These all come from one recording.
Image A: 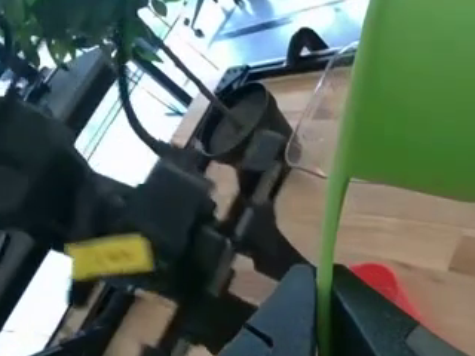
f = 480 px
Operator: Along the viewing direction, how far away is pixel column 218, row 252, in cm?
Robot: 28.0cm.
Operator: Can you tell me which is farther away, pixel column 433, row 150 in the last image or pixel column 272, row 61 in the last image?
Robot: Pixel column 272, row 61 in the last image.
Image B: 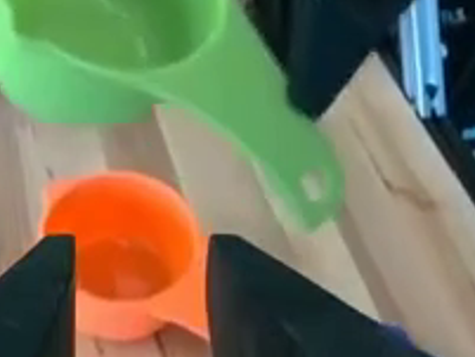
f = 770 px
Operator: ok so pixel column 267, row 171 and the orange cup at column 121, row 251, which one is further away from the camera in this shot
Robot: The orange cup at column 121, row 251.
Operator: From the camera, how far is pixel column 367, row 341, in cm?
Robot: 7.8cm.
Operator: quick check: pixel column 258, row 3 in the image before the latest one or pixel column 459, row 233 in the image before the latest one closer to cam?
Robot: Pixel column 459, row 233 in the image before the latest one.
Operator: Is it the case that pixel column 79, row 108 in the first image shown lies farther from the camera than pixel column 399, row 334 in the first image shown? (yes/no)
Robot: Yes.
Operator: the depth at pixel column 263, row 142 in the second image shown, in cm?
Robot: 24.1cm.
